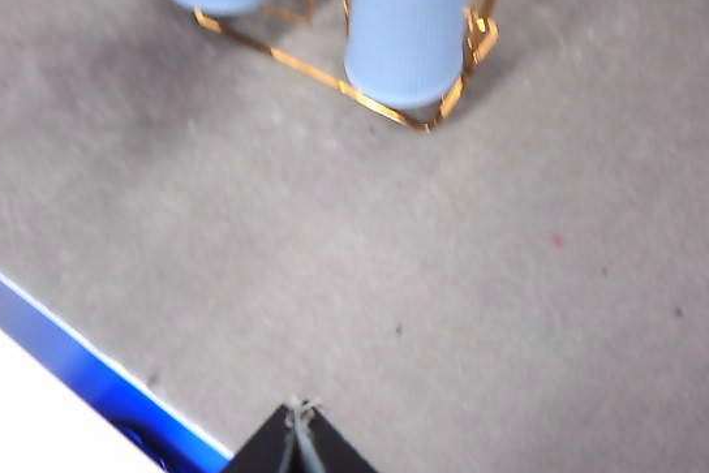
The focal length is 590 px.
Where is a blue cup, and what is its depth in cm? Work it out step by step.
Pixel: (403, 59)
Edge pixels: (347, 51), (462, 51)
Span in pixels = 462 - 347 = 115 px
True span ≈ 7.5 cm
Distance = focal length * true span / span in pixels = 590 * 7.5 / 115 = 38.5 cm
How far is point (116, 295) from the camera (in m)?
0.396
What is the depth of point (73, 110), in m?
0.455
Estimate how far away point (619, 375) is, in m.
0.375
